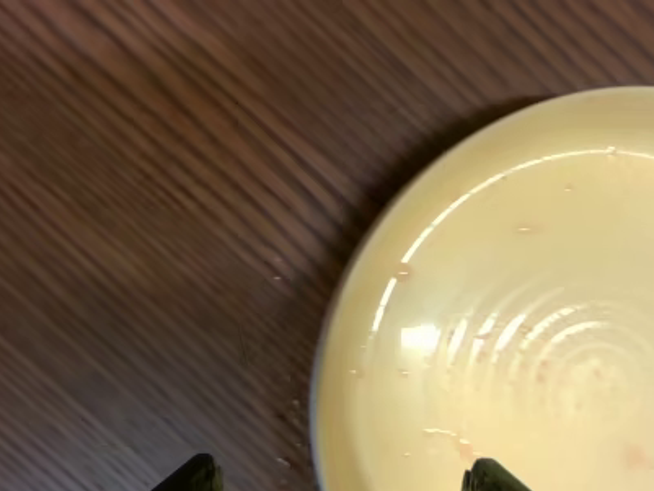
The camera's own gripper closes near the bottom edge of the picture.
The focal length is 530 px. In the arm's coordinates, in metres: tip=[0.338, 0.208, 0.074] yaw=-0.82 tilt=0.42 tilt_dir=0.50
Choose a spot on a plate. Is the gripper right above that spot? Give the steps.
Plate: pixel (594, 327)
Where the gripper would land: (319, 399)
Offset right in the image ≈ 0.096 m
Offset up in the image ≈ 0.020 m
Image right, in the arm's axes = (cos(yaw), sin(yaw)) = (cos(-0.82), sin(-0.82)) = (0.682, -0.731)
Image up, in the arm's axes = (-sin(yaw), cos(yaw)) = (0.731, 0.682)
Move = offset right × image right + offset up × image up = 0.096 × (0.682, -0.731) + 0.020 × (0.731, 0.682) = (0.080, -0.057) m
Target = tip + move = (0.338, 0.208) + (0.080, -0.057) = (0.418, 0.151) m
Length of the move = √(0.080² + (-0.057)²) = 0.098 m
Lined up (within 0.02 m)? 0.098 ≥ 0.02, so no
